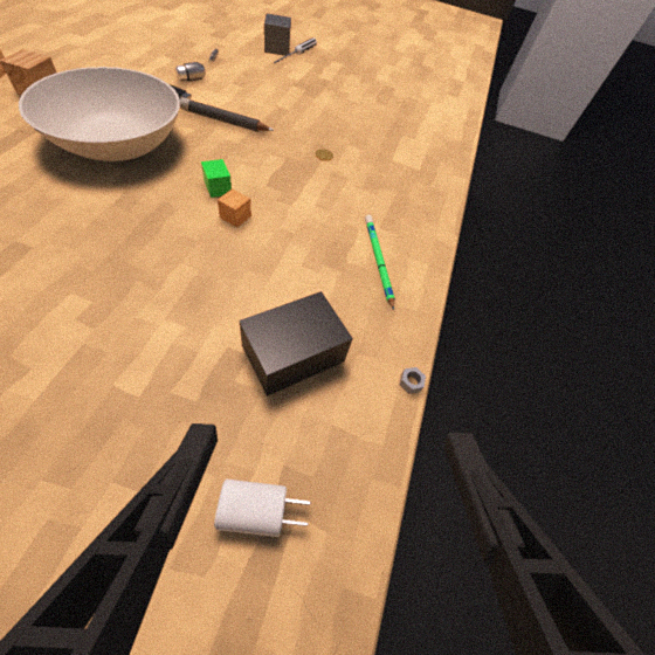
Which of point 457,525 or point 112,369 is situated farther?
point 457,525

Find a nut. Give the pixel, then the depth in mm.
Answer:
(414,374), 325 mm

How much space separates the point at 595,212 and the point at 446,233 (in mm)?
1795

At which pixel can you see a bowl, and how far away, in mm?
(102,111), 467 mm

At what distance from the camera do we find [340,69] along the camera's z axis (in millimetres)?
649

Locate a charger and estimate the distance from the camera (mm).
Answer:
(253, 508), 235 mm

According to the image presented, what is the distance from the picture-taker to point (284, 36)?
0.625 meters

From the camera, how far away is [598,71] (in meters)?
1.833

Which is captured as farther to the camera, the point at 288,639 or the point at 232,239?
the point at 232,239

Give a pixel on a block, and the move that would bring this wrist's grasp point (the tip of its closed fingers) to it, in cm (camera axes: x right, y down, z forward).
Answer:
[234,207], offset (-9.7, -16.1, 25.6)

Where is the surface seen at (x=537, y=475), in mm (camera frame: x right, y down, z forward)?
(576, 406, 1020)

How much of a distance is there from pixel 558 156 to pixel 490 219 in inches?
31.75

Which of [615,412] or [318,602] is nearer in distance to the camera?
[318,602]

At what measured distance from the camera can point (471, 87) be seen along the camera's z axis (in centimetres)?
68.2

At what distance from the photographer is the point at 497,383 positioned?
116.7 cm

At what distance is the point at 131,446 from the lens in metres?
0.267

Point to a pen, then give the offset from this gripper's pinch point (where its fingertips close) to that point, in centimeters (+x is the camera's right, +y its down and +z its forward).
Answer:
[380, 261], offset (5.5, -10.7, 26.4)

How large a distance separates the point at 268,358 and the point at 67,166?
35.3cm

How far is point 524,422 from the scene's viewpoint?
1103 millimetres

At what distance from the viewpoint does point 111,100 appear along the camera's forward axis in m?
0.469

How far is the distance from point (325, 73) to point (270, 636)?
2.437 ft

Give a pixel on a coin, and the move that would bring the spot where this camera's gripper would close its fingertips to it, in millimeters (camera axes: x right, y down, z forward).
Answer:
(324, 154), offset (-5, -268, 368)

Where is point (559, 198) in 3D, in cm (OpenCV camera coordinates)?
(111.8, -62.2, 179.1)
